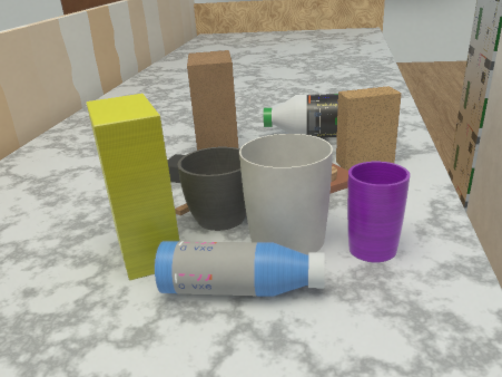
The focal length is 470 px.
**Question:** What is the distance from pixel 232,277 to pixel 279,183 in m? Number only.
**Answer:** 0.092

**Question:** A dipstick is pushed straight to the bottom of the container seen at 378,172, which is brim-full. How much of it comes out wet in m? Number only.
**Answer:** 0.078

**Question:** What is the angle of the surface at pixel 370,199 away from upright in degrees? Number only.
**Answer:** 1

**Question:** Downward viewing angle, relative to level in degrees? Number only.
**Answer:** 26

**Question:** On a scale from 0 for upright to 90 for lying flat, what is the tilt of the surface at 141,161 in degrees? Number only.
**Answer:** 0

